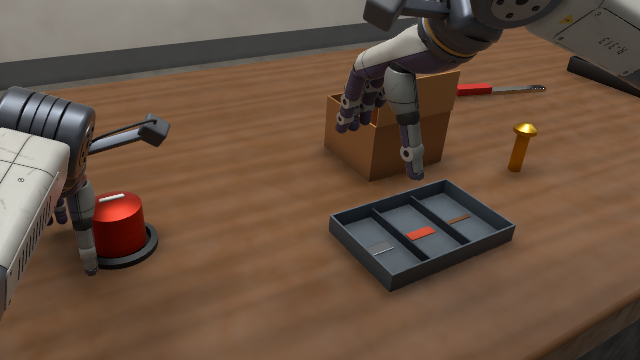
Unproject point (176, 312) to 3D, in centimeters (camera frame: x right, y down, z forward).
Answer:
(-16.2, 15.0, 58.2)

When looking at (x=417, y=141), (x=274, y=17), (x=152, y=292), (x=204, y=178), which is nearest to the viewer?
(x=417, y=141)

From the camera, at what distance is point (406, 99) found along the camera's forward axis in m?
0.472

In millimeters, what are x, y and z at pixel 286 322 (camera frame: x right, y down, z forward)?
(-38, 160, 578)

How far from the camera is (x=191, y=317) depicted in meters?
0.577

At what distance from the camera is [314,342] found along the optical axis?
556 millimetres

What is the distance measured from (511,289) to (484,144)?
0.408m

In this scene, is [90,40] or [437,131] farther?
[90,40]

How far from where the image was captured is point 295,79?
123.0 centimetres

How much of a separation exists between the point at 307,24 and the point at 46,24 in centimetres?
195.5

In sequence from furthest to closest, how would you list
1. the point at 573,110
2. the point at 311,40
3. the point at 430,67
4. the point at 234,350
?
1. the point at 311,40
2. the point at 573,110
3. the point at 234,350
4. the point at 430,67

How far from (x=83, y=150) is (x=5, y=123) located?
0.063 m

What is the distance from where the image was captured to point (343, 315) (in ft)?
1.942

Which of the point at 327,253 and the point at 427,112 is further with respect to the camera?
the point at 427,112

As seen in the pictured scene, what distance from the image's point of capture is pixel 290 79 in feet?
4.030

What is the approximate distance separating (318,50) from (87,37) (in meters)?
1.835

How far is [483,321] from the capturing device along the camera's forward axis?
0.596m

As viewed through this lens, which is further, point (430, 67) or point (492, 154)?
point (492, 154)

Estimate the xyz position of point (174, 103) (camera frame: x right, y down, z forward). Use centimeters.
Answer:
(-30.3, -15.9, 107.2)

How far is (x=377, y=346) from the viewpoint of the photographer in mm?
556

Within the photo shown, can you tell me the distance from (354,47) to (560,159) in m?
3.788

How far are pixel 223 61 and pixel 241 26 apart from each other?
30.4 cm

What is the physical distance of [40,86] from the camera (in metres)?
3.429
